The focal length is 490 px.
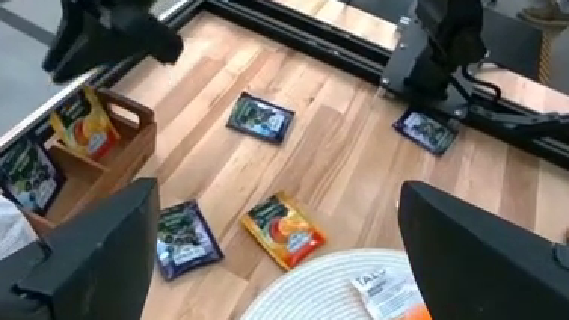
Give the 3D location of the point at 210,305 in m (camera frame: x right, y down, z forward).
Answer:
(-0.070, 0.134, 0.460)

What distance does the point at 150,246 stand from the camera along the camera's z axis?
9.9 cm

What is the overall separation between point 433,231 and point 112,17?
0.369 m

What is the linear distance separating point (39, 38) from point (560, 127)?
1807mm

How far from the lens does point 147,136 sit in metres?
0.517

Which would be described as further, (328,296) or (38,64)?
(38,64)

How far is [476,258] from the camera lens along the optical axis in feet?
0.270

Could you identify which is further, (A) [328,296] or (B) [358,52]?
(B) [358,52]

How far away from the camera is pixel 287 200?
0.553 m

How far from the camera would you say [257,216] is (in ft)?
1.735

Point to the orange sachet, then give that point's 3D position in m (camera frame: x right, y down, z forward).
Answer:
(80, 124), at (-0.215, -0.037, 0.498)

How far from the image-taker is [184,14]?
2.367ft

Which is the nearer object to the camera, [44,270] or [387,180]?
[44,270]

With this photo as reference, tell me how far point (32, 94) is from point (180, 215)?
138.4 cm

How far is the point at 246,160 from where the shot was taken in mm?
582

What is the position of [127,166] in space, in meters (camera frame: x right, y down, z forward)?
(-0.165, 0.007, 0.503)

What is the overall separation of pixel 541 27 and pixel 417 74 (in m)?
2.445

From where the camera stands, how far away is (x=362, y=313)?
0.489 m
